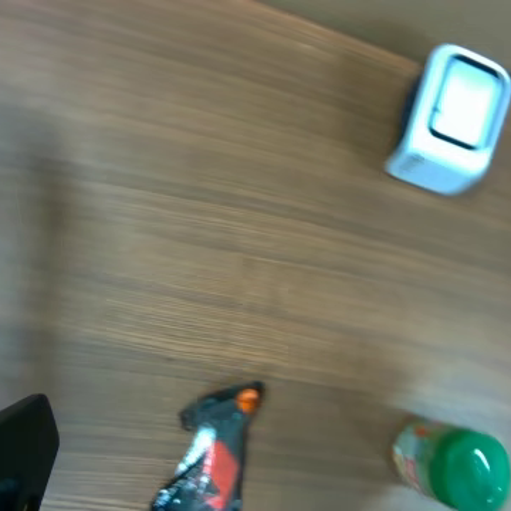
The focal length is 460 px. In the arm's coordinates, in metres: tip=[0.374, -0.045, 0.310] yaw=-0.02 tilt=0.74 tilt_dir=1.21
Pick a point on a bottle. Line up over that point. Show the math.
Bottle: pixel (450, 459)
Going straight down, the gripper lands at: (179, 378)
Gap right in the picture ≈ 0.209 m
Gap up in the picture ≈ -0.061 m
Picture right, in the arm's axes = (cos(yaw), sin(yaw)) = (cos(-0.02), sin(-0.02)) = (1.000, -0.020)
Picture up, in the arm's axes = (-sin(yaw), cos(yaw)) = (0.020, 1.000)
Move = gap right × picture right + gap up × picture up = 0.209 × (1.000, -0.020) + (-0.061) × (0.020, 1.000) = (0.208, -0.065) m
Goal = tip + move = (0.374, -0.045) + (0.208, -0.065) = (0.582, -0.110) m
Length of the move = √(0.208² + (-0.065)²) = 0.218 m
Already lined up (within 0.02 m)? 0.218 ≥ 0.02, so no
